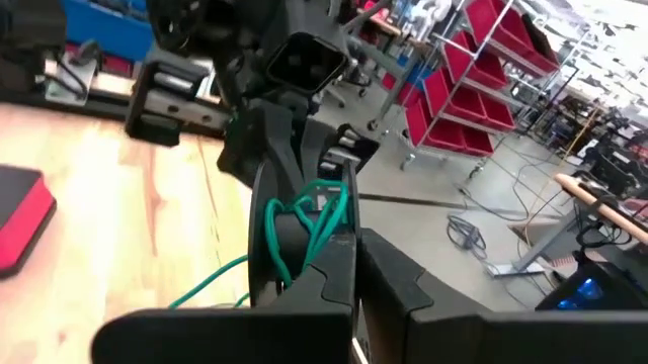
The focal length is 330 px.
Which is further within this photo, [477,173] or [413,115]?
[477,173]

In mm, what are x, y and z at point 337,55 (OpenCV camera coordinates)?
(8, -88, 222)

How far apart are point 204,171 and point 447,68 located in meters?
2.825

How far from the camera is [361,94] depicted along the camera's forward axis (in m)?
4.339

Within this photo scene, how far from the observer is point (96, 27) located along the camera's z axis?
154.4 cm

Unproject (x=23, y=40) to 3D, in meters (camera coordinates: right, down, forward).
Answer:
(-0.412, -0.195, 0.442)

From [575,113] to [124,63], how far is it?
5640mm

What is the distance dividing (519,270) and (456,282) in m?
0.730

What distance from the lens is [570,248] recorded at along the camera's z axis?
7.192ft

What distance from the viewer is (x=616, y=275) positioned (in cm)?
175.1

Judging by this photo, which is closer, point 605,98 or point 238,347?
point 238,347

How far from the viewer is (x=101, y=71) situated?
0.662 m

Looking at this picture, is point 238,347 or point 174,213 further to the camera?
point 174,213

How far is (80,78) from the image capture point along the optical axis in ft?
1.830

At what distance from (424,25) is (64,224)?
3.316 meters

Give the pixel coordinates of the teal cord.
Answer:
(314, 240)

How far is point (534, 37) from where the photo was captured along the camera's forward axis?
2.844 m

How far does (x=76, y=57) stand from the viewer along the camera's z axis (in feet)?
1.975
